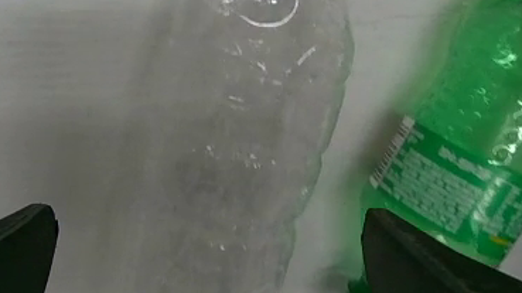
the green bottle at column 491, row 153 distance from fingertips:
0.11 metres.
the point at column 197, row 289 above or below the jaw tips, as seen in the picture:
Below.
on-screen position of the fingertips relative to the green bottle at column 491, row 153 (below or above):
Below.
